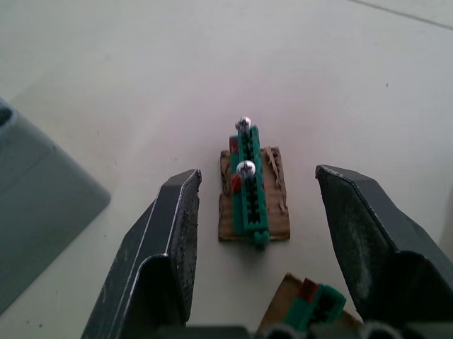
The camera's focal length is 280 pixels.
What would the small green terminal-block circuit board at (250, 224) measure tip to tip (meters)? 0.048 meters.
